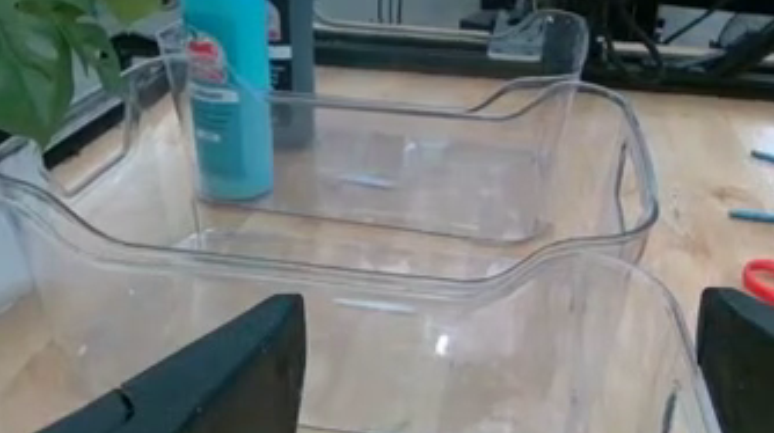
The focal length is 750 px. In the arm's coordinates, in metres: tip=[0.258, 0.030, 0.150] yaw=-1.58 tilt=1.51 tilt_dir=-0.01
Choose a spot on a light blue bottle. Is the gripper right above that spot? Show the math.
Light blue bottle: pixel (225, 65)
Going straight down, the gripper lands: below the picture
Gap right in the picture ≈ -0.125 m
Gap up in the picture ≈ 0.329 m
Picture right, in the arm's axes = (cos(yaw), sin(yaw)) = (cos(-1.58), sin(-1.58)) = (-0.009, -1.000)
Picture up, in the arm's axes = (-sin(yaw), cos(yaw)) = (1.000, -0.009)
Move = gap right × picture right + gap up × picture up = -0.125 × (-0.009, -1.000) + 0.329 × (1.000, -0.009) = (0.330, 0.122) m
Goal = tip + move = (0.258, 0.030) + (0.330, 0.122) = (0.588, 0.152) m
Length of the move = √(0.330² + 0.122²) = 0.352 m
Lined up (within 0.02 m)? 0.352 ≥ 0.02, so no
